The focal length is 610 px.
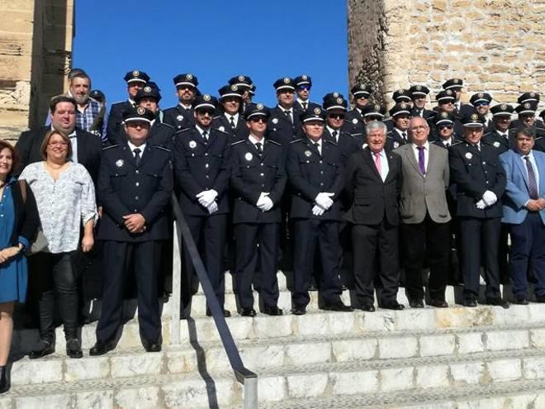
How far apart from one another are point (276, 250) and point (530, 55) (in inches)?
280

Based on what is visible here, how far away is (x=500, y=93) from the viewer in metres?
9.99

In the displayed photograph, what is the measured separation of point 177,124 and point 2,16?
2.10 metres

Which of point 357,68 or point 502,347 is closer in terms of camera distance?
point 502,347

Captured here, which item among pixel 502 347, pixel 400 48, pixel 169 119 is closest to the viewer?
pixel 502 347

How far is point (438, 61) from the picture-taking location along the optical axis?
32.6 feet

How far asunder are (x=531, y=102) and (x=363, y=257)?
137 inches

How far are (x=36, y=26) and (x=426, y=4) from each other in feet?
20.7

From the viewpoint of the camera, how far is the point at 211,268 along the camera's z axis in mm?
5158

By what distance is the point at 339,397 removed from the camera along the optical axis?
14.2ft

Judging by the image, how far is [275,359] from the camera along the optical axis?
4.59 meters

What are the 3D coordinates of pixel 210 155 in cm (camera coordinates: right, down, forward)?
(-54, -43, 534)

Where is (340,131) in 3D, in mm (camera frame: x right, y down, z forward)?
(716, -763, 6331)

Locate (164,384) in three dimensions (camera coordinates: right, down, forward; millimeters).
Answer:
(-717, 1201, 4072)

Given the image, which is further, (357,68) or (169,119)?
(357,68)

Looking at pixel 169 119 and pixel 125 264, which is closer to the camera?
pixel 125 264

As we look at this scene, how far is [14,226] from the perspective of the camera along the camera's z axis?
4071 mm

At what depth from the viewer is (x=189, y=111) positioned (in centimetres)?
635

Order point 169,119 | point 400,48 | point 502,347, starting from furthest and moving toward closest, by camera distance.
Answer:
point 400,48 → point 169,119 → point 502,347

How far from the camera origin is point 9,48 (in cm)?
627

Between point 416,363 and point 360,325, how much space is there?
24.4 inches

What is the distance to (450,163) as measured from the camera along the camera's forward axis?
5902mm

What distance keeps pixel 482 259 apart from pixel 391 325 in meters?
1.47
